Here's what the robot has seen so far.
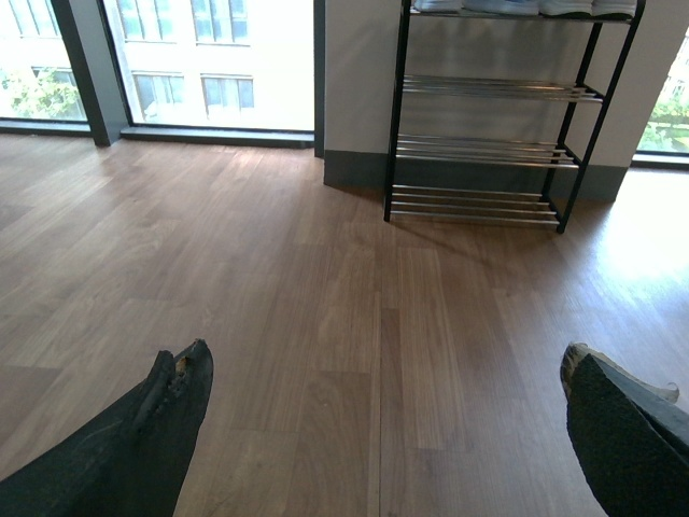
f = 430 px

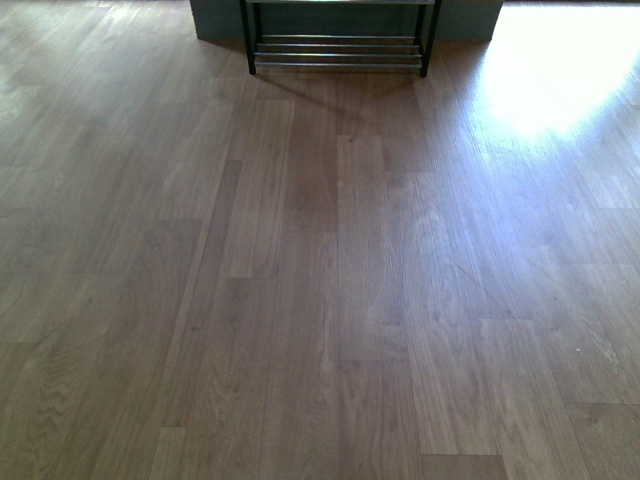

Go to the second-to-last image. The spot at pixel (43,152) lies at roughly 161 cm from the camera.
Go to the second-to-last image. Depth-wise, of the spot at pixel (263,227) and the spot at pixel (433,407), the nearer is the spot at pixel (433,407).
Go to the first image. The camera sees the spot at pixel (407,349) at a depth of 77 cm.
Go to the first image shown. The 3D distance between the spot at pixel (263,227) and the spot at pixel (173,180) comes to 47 cm.
